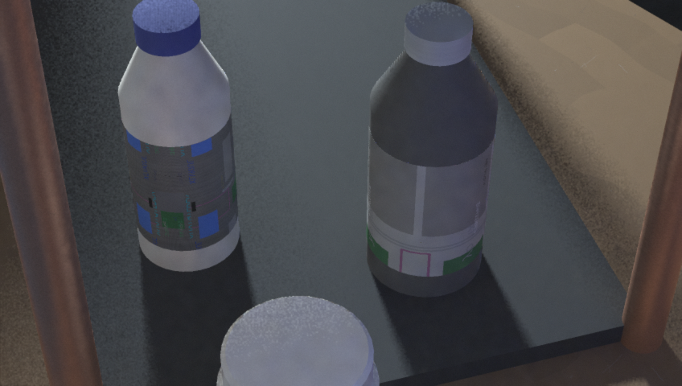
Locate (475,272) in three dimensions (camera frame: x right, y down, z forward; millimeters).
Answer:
(68, 40, 671)

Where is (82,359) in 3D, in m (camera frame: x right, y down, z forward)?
(-0.105, 0.068, 0.537)

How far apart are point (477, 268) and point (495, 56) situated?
199 millimetres

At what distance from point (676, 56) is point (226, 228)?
0.326 metres

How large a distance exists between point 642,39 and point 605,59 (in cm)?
3.3

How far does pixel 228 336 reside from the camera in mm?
508

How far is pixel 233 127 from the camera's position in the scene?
75.7 centimetres

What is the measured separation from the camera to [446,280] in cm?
65.6

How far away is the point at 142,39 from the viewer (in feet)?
1.943

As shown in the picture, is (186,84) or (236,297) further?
(236,297)

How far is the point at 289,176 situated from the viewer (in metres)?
0.727

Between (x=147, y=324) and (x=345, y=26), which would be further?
(x=345, y=26)

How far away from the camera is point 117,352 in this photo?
63.6 centimetres

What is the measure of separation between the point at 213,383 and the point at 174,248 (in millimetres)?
78

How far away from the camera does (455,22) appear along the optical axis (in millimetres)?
583

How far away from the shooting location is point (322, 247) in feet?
2.255

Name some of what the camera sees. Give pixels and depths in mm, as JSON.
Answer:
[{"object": "bottle", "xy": [429, 158], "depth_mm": 599}]

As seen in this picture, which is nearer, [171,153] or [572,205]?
[171,153]
